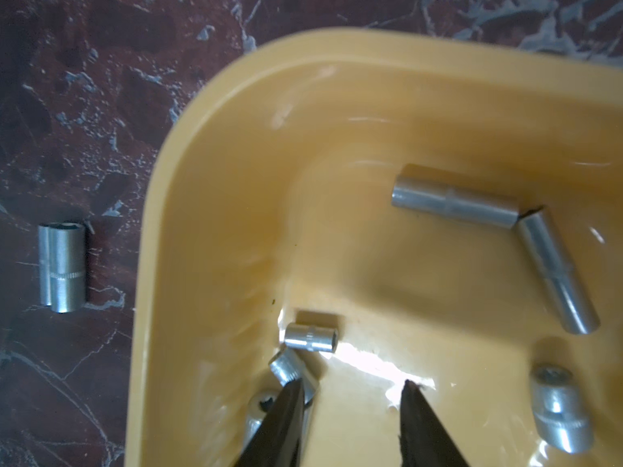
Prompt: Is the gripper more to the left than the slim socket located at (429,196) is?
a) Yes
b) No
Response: a) Yes

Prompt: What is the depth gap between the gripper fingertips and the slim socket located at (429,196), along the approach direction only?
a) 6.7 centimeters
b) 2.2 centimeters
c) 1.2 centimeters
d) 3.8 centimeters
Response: d) 3.8 centimeters

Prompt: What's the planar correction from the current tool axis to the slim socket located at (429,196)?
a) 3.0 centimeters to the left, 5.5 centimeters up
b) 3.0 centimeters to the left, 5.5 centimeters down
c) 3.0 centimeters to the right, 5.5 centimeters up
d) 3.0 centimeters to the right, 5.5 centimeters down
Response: c) 3.0 centimeters to the right, 5.5 centimeters up

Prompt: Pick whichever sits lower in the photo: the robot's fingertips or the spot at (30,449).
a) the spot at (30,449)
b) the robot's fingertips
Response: a) the spot at (30,449)

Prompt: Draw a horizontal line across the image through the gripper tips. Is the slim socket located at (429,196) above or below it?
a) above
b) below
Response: a) above

